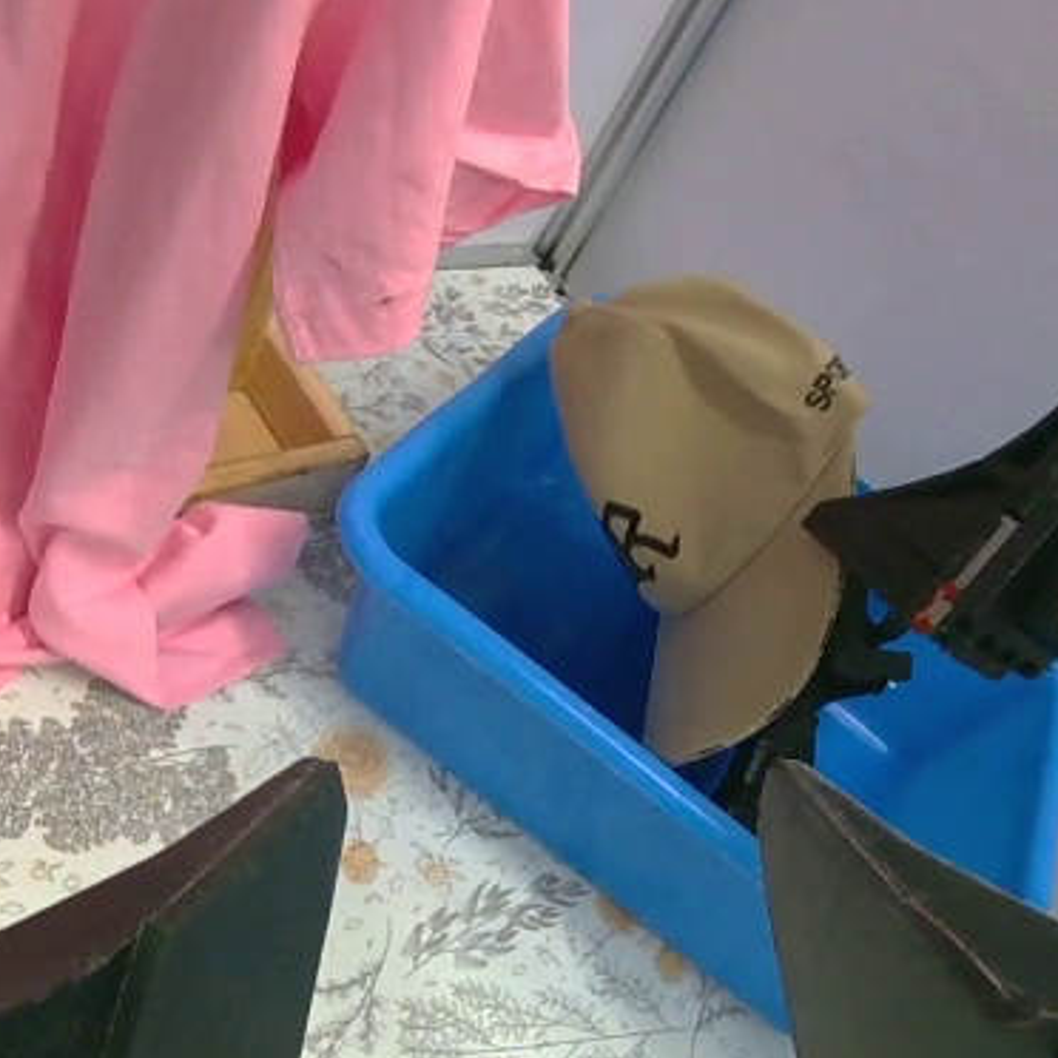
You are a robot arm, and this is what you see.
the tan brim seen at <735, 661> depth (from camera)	48 centimetres
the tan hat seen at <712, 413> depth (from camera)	48 centimetres
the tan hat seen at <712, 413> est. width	11 centimetres
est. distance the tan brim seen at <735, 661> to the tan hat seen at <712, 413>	11 centimetres
